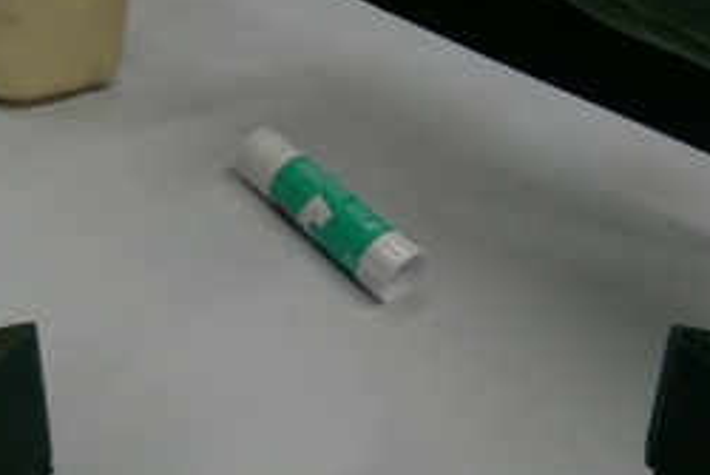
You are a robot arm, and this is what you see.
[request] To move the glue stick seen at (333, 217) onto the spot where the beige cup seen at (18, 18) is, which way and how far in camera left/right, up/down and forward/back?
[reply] left by 13.2 cm / up by 8.5 cm / forward by 1.0 cm
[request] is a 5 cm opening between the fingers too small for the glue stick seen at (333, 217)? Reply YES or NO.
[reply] NO
